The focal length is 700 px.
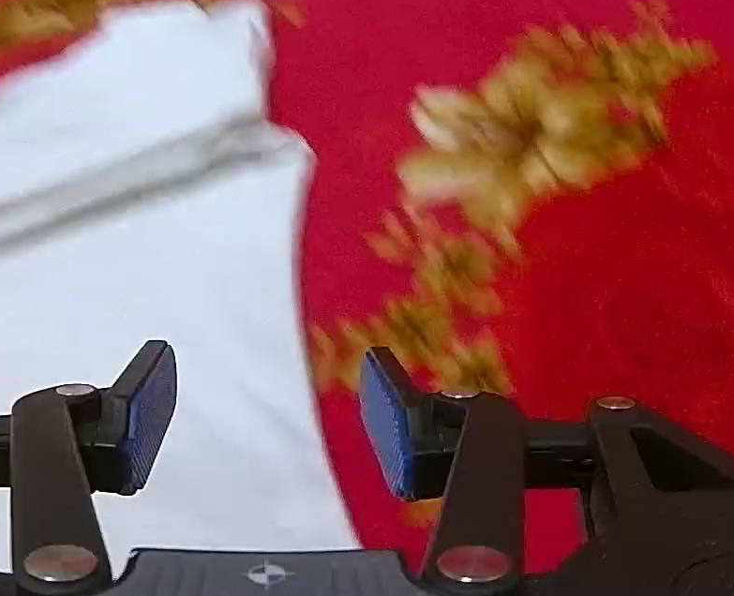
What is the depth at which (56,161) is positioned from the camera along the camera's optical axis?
0.397 meters

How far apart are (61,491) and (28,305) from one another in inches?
12.42

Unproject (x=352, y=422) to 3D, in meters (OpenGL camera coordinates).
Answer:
(-0.005, -0.051, -0.285)

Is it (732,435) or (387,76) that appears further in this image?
(387,76)

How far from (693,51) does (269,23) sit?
0.309 m

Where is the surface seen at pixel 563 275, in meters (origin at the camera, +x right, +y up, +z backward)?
(0.089, 0.008, -0.309)

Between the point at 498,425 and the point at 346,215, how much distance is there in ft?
0.892

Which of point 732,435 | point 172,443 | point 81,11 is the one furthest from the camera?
point 81,11

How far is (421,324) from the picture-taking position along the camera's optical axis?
30.7 cm

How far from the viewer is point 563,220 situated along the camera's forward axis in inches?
12.89

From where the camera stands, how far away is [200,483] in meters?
0.274

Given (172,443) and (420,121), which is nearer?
(172,443)

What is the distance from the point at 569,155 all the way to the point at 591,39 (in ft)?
0.370

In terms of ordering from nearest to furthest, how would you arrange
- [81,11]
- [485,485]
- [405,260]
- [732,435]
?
[485,485] → [732,435] → [405,260] → [81,11]

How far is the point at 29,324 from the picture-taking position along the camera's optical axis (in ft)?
1.113

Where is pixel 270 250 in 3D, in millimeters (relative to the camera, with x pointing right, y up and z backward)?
(-47, 23, -342)

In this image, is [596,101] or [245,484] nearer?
[245,484]

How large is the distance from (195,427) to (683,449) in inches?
9.36

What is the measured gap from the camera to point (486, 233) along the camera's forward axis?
331mm

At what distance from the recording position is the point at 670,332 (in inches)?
11.03

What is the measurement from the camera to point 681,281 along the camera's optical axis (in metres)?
0.293

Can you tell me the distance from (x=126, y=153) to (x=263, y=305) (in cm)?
14.3

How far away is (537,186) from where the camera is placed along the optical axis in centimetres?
34.4
